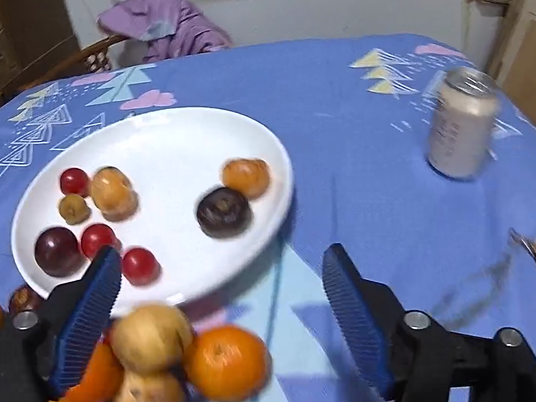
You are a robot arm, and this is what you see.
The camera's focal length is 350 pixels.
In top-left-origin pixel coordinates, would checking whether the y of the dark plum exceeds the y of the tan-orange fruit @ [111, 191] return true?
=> Yes
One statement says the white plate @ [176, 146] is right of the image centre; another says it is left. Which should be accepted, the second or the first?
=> The second
